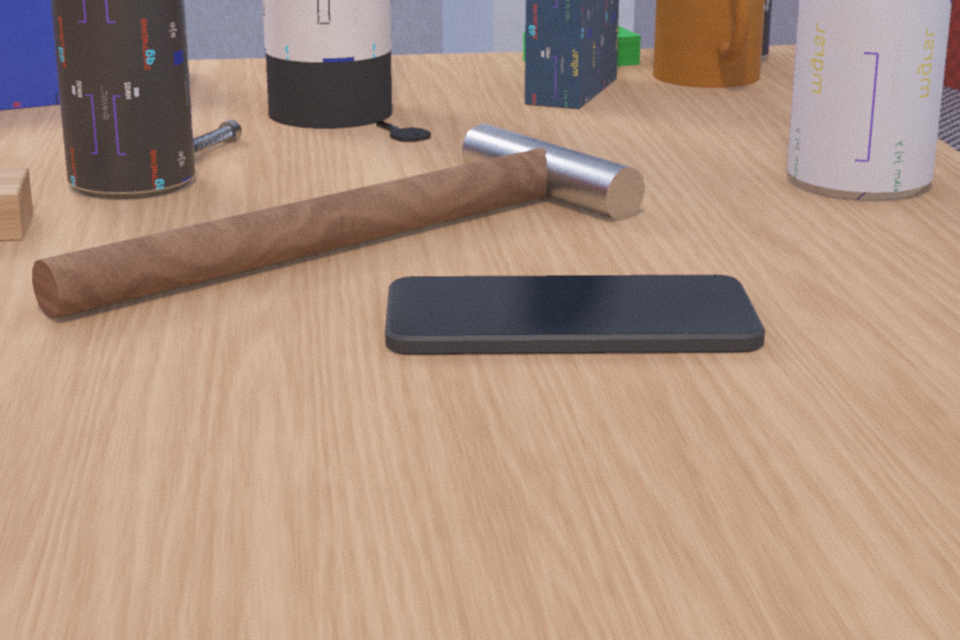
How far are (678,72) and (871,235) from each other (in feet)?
1.056

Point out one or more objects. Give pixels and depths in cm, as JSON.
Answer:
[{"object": "key", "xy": [405, 133], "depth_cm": 94.5}, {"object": "phone", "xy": [571, 315], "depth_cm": 65.6}]

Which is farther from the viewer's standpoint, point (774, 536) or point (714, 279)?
point (714, 279)

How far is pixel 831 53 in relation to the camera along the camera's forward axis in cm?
81.0

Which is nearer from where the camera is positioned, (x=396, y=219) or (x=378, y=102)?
(x=396, y=219)

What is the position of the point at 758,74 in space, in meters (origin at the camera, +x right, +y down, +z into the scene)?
(0.185, -0.163, 1.086)

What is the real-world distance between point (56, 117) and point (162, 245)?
0.338 metres

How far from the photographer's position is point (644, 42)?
4.413 m

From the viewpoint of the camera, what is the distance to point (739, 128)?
0.969 metres

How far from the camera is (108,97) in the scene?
0.809 m

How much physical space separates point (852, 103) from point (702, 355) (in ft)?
0.766

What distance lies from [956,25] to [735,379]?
455.2 cm

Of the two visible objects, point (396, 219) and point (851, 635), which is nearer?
point (851, 635)

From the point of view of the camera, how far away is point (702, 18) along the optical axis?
1.052m

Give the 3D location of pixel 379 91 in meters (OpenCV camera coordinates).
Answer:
(-0.060, -0.137, 0.976)

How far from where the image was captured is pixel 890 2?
31.12 inches

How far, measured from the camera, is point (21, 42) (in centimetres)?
99.9

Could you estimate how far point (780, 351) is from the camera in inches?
25.28
